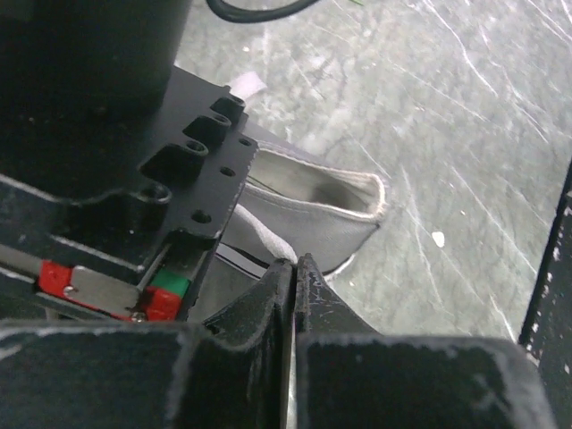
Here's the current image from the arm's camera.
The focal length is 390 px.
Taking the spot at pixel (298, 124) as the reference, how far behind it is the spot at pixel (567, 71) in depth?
~8.6 centimeters.

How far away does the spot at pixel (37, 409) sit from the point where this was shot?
~3.2 centimeters.

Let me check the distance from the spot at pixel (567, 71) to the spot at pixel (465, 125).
~15.3 centimeters.

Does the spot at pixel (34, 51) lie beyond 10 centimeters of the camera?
No.

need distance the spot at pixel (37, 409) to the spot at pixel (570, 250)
~31.8 centimeters.

